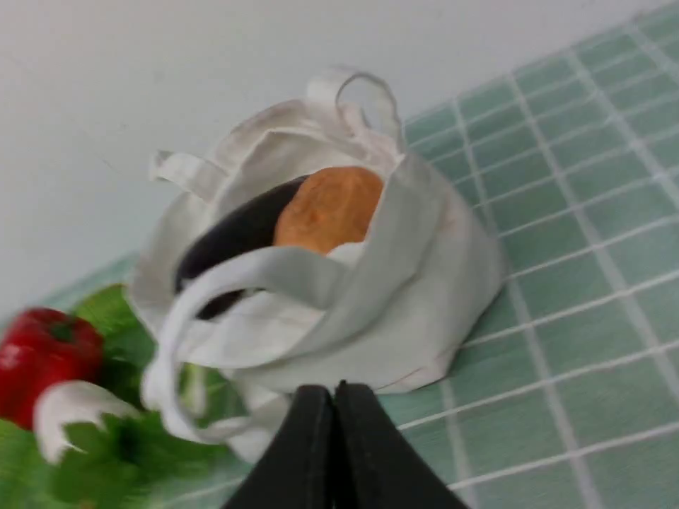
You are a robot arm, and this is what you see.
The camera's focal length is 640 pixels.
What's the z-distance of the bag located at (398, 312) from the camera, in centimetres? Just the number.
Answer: 31.5
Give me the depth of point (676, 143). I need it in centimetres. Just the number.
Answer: 43.8
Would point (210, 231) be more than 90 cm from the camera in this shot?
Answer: no
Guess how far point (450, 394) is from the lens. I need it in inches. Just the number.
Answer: 13.6
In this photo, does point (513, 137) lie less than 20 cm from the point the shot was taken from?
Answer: no
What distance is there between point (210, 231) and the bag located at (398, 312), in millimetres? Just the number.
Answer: 144
